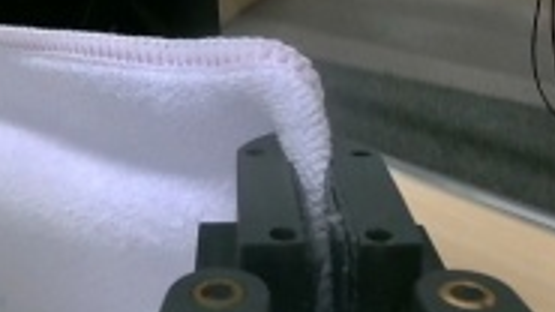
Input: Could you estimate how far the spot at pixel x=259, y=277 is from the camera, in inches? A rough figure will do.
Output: 3 inches from the camera.
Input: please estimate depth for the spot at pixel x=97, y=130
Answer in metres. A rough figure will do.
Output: It's about 0.16 metres away.
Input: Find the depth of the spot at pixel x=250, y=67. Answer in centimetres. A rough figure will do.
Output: Somewhere near 13 centimetres.
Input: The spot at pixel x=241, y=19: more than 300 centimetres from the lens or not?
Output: Nope
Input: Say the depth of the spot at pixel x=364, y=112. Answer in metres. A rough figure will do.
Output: It's about 1.59 metres away.
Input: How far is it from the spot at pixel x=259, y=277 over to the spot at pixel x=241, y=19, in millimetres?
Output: ~2002 millimetres
